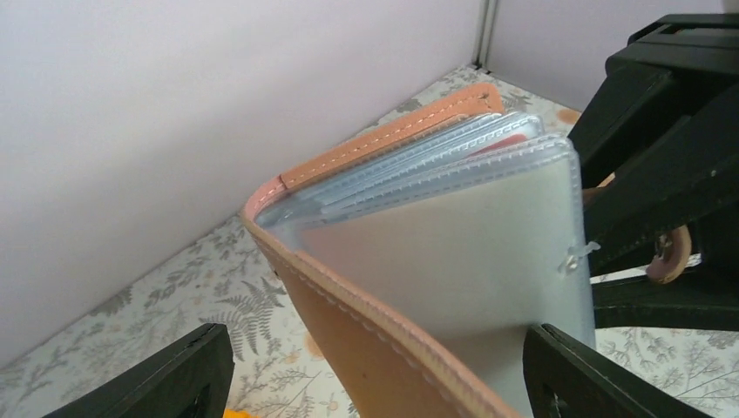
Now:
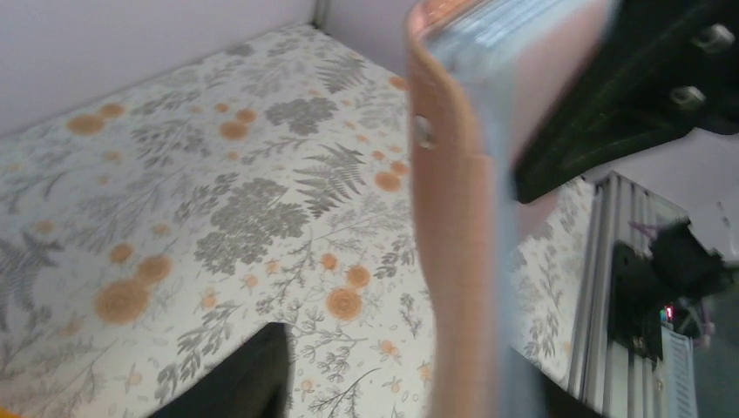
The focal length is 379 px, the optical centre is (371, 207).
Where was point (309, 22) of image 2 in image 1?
[472, 62]
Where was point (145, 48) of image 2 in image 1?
[335, 121]
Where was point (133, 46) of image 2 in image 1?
[327, 122]
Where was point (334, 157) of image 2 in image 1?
hidden
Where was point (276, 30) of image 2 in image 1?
[440, 79]
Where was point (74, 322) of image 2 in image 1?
[292, 352]
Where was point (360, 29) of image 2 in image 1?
[524, 62]
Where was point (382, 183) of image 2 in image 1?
hidden
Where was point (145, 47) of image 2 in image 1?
[335, 121]
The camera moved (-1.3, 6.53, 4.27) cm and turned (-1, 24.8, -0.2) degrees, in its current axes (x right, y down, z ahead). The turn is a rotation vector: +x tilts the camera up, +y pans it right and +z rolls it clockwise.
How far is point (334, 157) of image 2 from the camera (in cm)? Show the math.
In image 1: hidden, so can't triangulate
Depth by eye: about 57.3 cm
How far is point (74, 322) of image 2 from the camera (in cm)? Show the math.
In image 1: (292, 352)
Lens distortion: small
Without the rotation = (292, 352) rotated by (1, -24.8, 0.2) degrees = (91, 374)
Shift in y = 374 - 322 = 52 px
Pixels from centre = 374 - 207 = 167 px
Depth = (focal length * move down - pixels from centre * move ahead) / shift = (379 * 6.53 - 167 * 4.27) / 52 = (2474.87 - 713.09) / 52 = 1761.78 / 52 = 33.9 cm
